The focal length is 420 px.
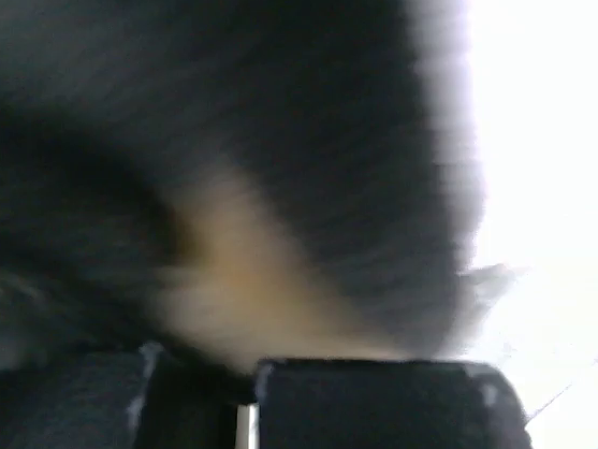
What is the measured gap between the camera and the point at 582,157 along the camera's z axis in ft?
0.576

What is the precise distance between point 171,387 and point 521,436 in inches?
1.24

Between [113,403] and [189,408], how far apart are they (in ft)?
0.067

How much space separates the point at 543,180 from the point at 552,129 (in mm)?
22

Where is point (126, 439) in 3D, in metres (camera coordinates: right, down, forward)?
(-0.014, 0.017, 0.033)

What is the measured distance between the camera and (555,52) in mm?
152

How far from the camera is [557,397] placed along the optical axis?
0.246 m

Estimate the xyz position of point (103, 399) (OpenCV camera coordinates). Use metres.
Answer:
(-0.015, 0.013, 0.030)

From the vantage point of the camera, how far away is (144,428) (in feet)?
0.119

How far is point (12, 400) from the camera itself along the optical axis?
3.0 cm

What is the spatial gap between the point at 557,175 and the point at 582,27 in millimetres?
56

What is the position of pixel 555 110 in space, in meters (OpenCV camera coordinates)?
(0.098, -0.044, 0.162)

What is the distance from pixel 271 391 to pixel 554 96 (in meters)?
0.172

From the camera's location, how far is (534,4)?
0.466 feet

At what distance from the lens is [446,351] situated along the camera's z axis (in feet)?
0.658

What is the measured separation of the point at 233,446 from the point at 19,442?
5.3 cm

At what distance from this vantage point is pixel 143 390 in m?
0.036

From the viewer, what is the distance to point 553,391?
24.3 centimetres
